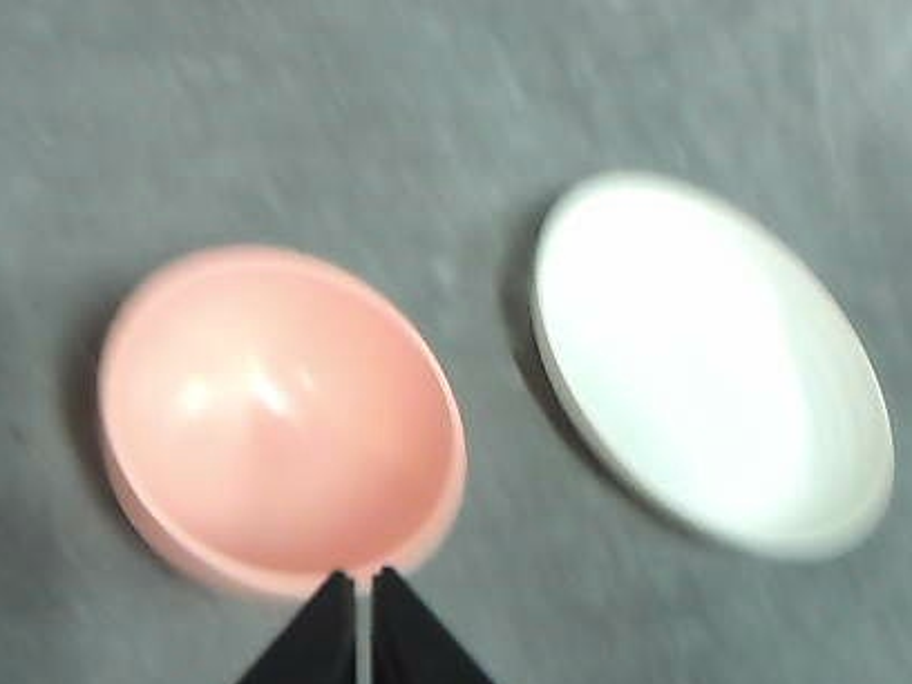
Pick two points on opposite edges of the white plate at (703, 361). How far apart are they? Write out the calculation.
True size ≈ 20.5 cm
Opposite edges: (551, 210), (870, 529)
Size in the image = √((870 - 551)² + (529 - 210)²) = 451 px
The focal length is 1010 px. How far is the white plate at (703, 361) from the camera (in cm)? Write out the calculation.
Depth = focal length · true size / size in the image = 1010 · 20.5 / 451 = 45.9 cm
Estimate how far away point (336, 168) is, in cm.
46.2
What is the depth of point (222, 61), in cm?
46.5
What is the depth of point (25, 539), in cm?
31.7
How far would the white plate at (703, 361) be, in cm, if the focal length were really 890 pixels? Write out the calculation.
Depth = focal length · true size / size in the image = 890 · 20.5 / 451 = 40.5 cm
